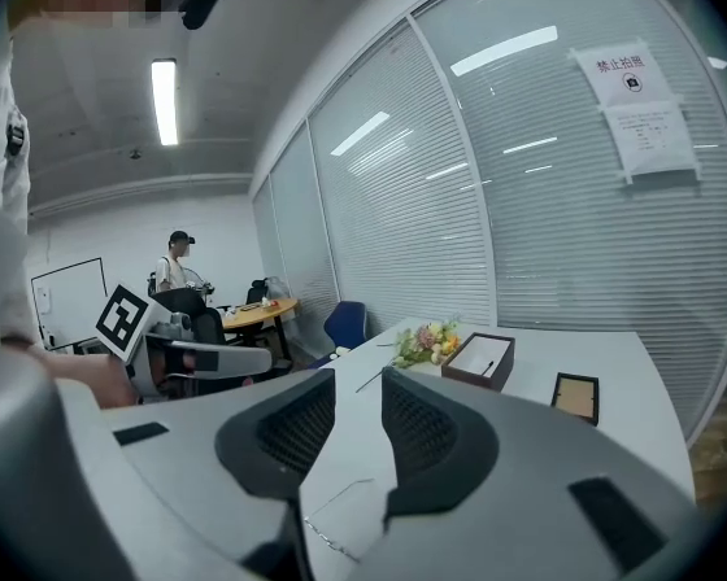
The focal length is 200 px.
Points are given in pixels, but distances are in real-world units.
The point at (197, 139) lies at a distance from the point at (379, 305) of about 10.3 ft.
The point at (516, 177) appears at a camera distance of 1.8 ft.
Relative to the point at (403, 195), the point at (287, 108) is further back by 1.7 ft.
The point at (349, 301) has a depth from the camera of 4.6 ft.
Measured in 3D, the distance from the point at (403, 195) to the point at (287, 108) is 5.6 ft.
